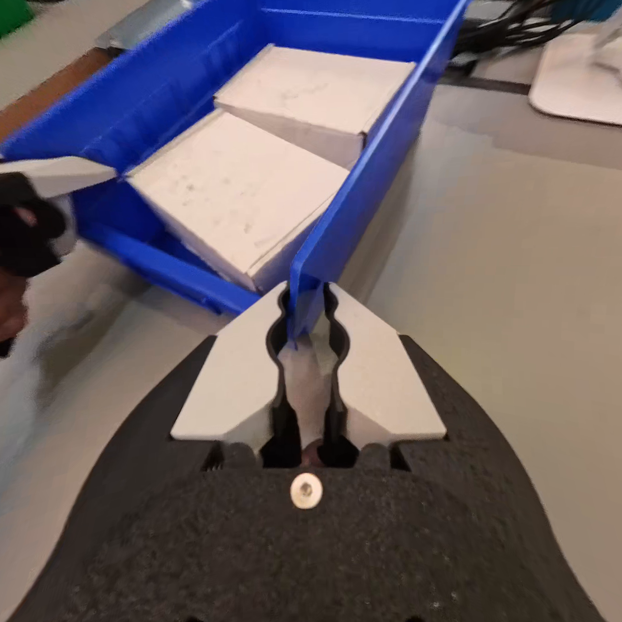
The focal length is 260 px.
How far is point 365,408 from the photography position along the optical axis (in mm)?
69

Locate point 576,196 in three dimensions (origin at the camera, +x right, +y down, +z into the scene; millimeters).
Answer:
(225, -97, 221)

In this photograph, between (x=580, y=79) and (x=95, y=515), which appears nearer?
(x=95, y=515)

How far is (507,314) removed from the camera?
18.5 centimetres

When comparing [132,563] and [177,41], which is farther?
[177,41]

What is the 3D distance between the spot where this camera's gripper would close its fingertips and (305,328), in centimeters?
3.8

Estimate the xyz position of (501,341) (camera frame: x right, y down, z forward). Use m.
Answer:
(0.129, 0.021, 0.177)

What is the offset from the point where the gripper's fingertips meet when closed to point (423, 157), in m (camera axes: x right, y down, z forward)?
(0.113, -0.138, 0.108)

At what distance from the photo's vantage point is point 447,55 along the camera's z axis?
0.668 ft

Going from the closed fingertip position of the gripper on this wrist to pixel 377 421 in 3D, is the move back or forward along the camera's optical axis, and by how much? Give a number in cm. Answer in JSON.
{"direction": "back", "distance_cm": 8.6}

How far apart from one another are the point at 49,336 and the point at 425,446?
0.962ft

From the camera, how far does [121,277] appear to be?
0.238m

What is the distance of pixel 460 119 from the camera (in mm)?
280

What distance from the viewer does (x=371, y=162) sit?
0.130 m

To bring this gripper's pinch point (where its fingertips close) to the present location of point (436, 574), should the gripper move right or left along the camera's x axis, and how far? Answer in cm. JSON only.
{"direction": "right", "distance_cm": 2.0}

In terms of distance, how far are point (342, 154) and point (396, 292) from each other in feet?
0.409

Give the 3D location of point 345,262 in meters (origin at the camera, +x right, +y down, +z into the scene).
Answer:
(0.027, -0.038, 0.205)

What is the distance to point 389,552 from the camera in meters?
0.042

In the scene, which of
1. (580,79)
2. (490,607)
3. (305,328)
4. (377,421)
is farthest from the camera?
(580,79)

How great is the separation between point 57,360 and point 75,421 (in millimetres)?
57

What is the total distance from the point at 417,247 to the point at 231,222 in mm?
148

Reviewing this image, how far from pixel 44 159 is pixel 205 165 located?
10.0 centimetres

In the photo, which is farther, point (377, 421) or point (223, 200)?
point (223, 200)

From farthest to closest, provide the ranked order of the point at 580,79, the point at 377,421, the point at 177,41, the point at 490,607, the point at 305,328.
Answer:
1. the point at 580,79
2. the point at 177,41
3. the point at 305,328
4. the point at 377,421
5. the point at 490,607

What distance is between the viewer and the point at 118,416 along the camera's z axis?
0.185 meters

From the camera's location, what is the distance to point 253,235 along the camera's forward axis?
0.167 m

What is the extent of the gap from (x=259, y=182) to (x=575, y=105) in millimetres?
333
